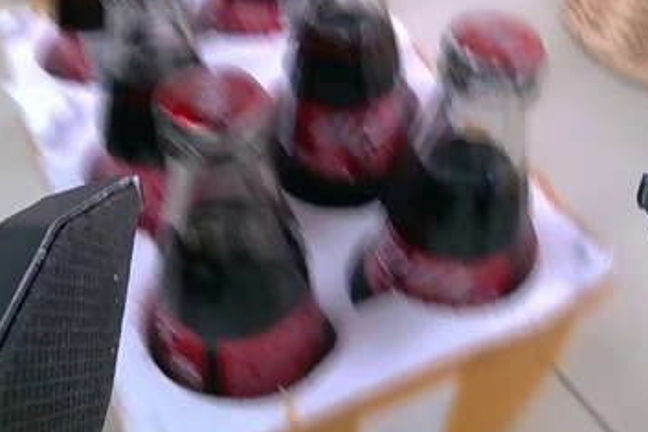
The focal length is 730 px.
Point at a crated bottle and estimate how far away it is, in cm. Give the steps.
Position in the image: (456, 243)
Edge pixels: (429, 302), (535, 31)
Size in the image = √((535 − 429)² + (302 − 31)²) = 291 px
Physical size ≈ 8.8 cm
Depth = focal length × physical size / size in the image = 730 × 8.8 / 291 = 22.1 cm
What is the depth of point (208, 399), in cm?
21.1
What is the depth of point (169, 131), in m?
0.176
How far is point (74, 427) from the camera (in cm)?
7.4
